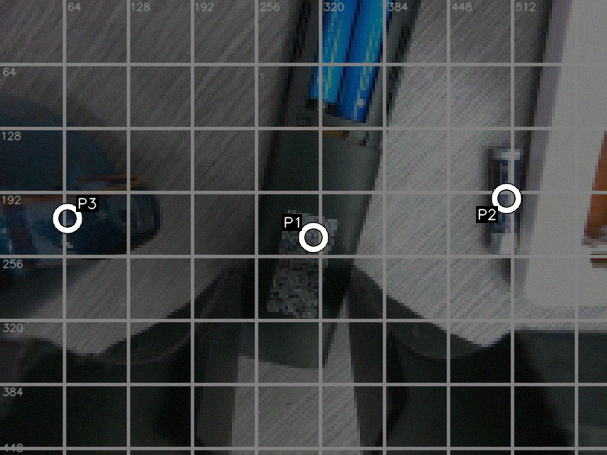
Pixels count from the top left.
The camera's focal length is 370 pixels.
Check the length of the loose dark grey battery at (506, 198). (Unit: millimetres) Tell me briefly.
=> At its longest, the loose dark grey battery at (506, 198) measures roughly 43 millimetres.
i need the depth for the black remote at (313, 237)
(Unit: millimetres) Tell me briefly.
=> The black remote at (313, 237) appears at a camera distance of 133 millimetres.
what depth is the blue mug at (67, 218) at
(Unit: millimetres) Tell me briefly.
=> Along the camera's viewing axis, the blue mug at (67, 218) is 71 millimetres out.
